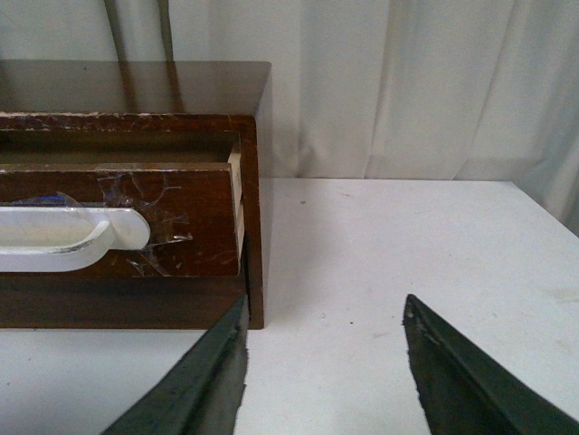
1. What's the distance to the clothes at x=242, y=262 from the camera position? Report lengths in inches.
not in the image
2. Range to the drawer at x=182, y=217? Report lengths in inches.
8.7in
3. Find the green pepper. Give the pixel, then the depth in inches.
can't see any green pepper
